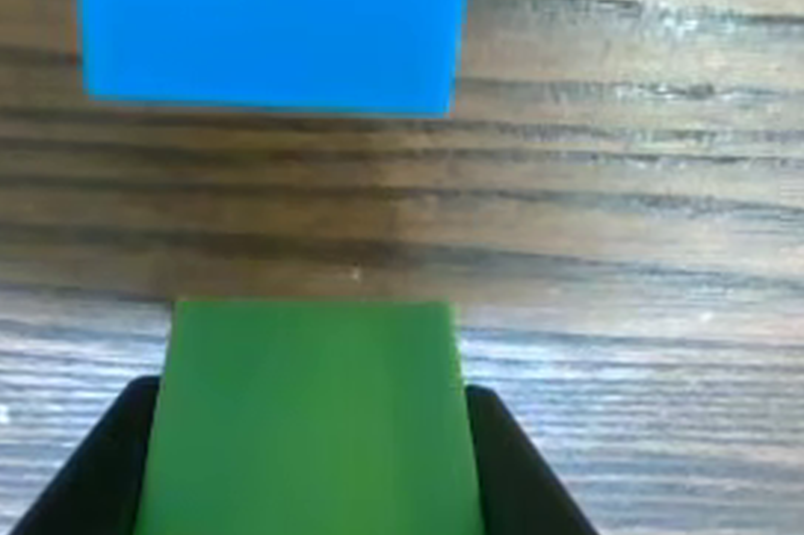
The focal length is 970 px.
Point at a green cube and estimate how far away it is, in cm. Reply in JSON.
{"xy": [311, 527], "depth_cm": 7.5}
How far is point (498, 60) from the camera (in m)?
0.097
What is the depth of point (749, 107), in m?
0.099
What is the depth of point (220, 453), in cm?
8.0
